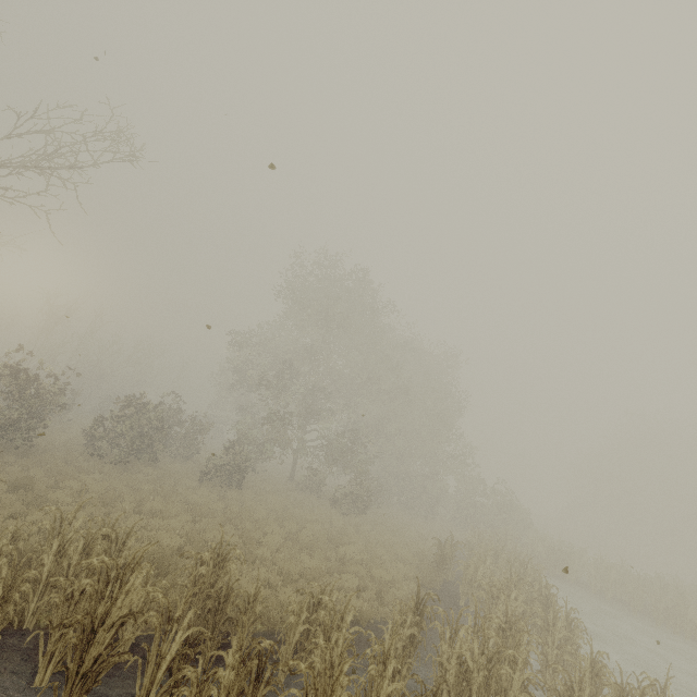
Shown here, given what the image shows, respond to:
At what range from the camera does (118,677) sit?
543 centimetres

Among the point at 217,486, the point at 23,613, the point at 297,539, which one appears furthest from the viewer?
the point at 217,486

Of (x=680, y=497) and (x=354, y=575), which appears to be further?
(x=680, y=497)

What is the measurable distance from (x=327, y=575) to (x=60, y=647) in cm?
715

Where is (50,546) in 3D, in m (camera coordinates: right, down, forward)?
(-5.61, 3.72, 6.56)

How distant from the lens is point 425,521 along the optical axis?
26.4 meters

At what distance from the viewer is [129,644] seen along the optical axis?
5.95 metres

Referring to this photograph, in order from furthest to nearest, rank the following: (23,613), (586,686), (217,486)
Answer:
(217,486) → (586,686) → (23,613)

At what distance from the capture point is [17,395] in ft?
44.4

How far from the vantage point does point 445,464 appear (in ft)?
94.4

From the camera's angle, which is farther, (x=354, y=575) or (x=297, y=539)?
(x=297, y=539)

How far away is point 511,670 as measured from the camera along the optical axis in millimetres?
5957

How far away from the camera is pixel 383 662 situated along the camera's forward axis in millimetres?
5227

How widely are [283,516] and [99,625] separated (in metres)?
11.3

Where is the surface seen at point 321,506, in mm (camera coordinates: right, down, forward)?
(-1576, 9357, 20578)

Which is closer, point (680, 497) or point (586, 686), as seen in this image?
point (586, 686)

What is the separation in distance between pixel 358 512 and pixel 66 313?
1227 inches

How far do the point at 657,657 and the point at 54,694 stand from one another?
61.8 feet

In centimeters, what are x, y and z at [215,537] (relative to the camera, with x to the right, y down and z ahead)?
(-428, 606, 1118)
